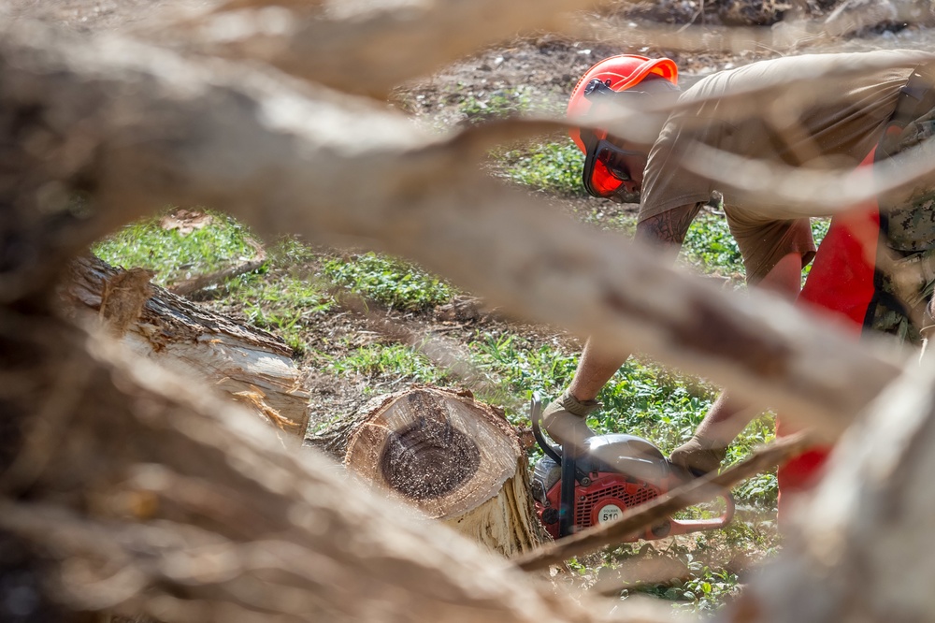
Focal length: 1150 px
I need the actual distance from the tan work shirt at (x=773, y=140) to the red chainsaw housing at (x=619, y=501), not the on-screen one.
The estimated distance from the red chainsaw housing at (x=619, y=501) to the tan work shirt at (x=773, y=140) is 0.83 meters.

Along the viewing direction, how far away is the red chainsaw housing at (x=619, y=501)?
The depth at the red chainsaw housing at (x=619, y=501) is 2.47 meters.

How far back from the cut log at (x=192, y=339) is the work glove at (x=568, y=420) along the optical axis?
The depth of the work glove at (x=568, y=420) exceeds that of the cut log at (x=192, y=339) by 0.42 meters.

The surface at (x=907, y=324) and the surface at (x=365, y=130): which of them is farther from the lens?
When the surface at (x=907, y=324) and the surface at (x=365, y=130) are compared by camera distance, the farther is the surface at (x=907, y=324).

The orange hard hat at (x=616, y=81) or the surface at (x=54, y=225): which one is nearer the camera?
Looking at the orange hard hat at (x=616, y=81) and the surface at (x=54, y=225), the camera sits closer to the surface at (x=54, y=225).

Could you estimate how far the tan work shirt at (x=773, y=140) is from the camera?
The camera sees the tan work shirt at (x=773, y=140) at a depth of 2.42 meters.

